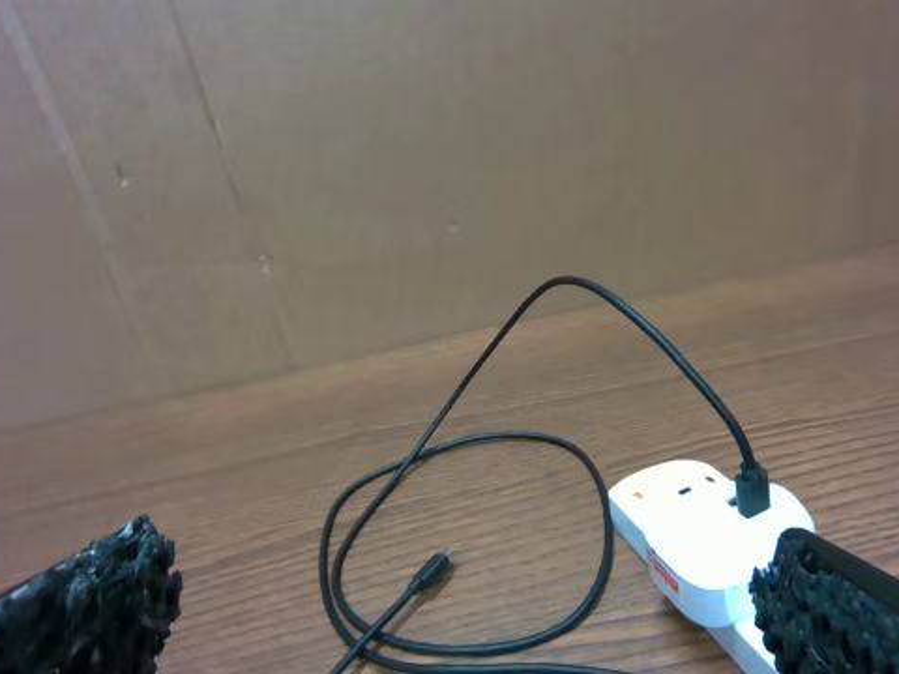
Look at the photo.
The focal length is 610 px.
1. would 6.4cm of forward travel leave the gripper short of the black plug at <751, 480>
yes
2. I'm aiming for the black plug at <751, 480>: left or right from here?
Right for the black plug at <751, 480>.
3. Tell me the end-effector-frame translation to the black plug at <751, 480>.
It's 11.4cm to the right, 9.0cm down and 13.5cm forward.
